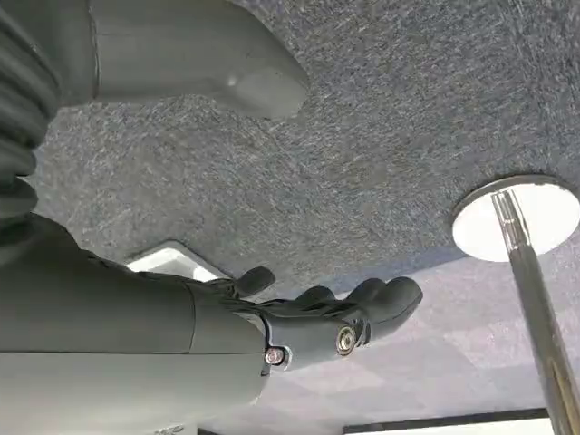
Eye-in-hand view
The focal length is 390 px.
**Question:** Please tell me whether point column 206, row 234 or point column 287, row 407 is farther from the camera.
**Answer:** Point column 287, row 407

**Question:** Can you measure point column 60, row 211 to point column 198, row 259? Measure in cm.
**Answer:** 40.8 cm

**Question:** What's the distance from my viewpoint to point column 198, row 259? Measure in cm.
**Answer:** 122.1 cm

**Question:** Depth estimate for point column 70, row 194, please. Measure in cm.
**Answer:** 108.9 cm

